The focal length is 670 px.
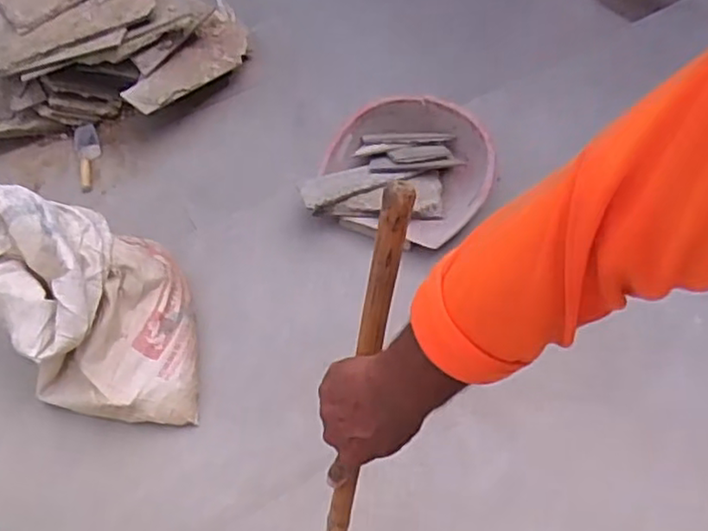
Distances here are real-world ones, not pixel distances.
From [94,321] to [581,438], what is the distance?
103.7 centimetres

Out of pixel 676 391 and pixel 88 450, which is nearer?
pixel 676 391

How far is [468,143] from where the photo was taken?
1.70 metres

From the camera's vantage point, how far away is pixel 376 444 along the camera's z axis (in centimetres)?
58.0

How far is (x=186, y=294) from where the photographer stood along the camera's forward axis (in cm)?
152.7

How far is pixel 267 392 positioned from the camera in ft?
4.86

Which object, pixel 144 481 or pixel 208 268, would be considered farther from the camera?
pixel 208 268

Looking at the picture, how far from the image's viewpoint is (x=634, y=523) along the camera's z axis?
1.20 meters

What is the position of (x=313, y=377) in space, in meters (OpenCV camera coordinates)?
(-0.093, 0.253, 1.503)

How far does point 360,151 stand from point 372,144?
1.38 inches

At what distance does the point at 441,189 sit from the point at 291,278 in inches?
17.86

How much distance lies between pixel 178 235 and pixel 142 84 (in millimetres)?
530

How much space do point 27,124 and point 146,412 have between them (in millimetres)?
1430

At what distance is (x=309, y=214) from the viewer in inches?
65.93

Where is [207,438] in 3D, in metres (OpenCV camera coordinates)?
(-0.317, 0.376, 1.431)

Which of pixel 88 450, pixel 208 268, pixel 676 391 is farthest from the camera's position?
pixel 208 268

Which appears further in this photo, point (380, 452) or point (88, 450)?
point (88, 450)

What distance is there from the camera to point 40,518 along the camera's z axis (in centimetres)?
130.9

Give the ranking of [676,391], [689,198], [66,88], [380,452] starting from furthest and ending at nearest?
1. [66,88]
2. [676,391]
3. [380,452]
4. [689,198]

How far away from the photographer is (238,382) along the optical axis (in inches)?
58.53

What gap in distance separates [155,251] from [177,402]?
14.70 inches

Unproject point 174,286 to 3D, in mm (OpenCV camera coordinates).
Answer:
(-418, 49, 1527)

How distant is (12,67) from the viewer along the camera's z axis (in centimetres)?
225.3
